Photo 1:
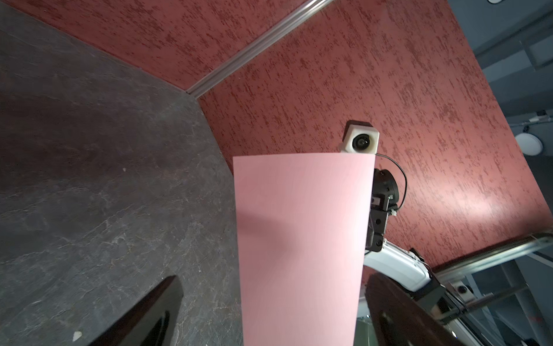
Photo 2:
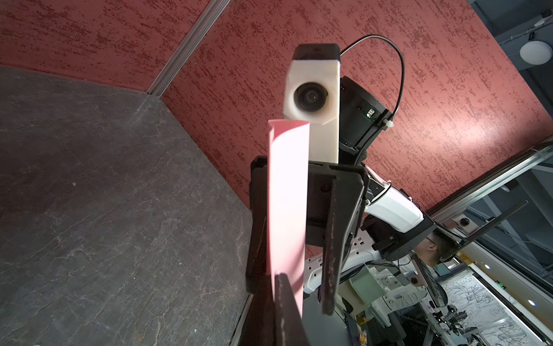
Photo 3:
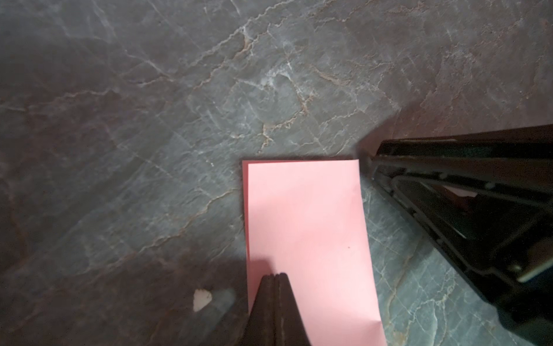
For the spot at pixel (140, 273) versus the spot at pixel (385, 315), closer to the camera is the spot at pixel (140, 273).
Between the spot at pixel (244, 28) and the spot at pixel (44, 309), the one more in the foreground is the spot at pixel (44, 309).
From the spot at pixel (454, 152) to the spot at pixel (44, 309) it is 18.9 centimetres.
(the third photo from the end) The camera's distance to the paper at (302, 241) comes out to 10.7 centimetres.
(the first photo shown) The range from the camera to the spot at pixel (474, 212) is 70.4 centimetres.
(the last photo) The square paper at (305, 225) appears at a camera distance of 10.9 centimetres.
